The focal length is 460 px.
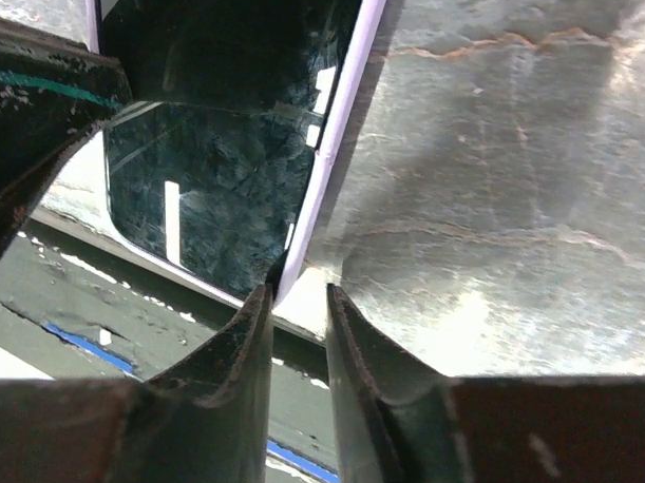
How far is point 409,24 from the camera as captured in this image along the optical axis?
4.06 inches

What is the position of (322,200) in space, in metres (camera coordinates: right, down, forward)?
(0.000, -0.012, 0.137)

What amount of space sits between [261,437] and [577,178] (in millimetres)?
96

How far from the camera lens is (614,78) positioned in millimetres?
94

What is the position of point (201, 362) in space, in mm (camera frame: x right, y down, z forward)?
(-23, 23, 84)

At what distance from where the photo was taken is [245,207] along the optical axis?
0.14m

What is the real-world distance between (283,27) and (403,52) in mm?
30

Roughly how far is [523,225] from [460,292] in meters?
0.03

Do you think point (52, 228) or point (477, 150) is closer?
point (477, 150)

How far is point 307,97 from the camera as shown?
0.390 feet

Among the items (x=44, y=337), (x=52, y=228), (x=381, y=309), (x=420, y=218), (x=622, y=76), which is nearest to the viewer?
(x=622, y=76)

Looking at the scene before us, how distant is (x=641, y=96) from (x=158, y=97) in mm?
122

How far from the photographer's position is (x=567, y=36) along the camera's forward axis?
93 millimetres

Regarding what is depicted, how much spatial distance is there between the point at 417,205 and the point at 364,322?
38 mm

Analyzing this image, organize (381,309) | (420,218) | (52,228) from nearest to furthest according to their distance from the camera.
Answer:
1. (420,218)
2. (381,309)
3. (52,228)

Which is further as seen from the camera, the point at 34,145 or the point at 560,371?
the point at 560,371

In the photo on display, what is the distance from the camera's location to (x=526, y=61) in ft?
0.32

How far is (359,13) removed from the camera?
0.339 ft

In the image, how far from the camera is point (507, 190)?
0.376ft

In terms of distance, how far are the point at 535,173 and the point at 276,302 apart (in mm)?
90

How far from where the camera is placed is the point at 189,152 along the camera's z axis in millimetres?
140

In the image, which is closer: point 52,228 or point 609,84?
point 609,84

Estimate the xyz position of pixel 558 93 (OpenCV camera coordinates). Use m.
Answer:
(0.051, -0.032, 0.099)
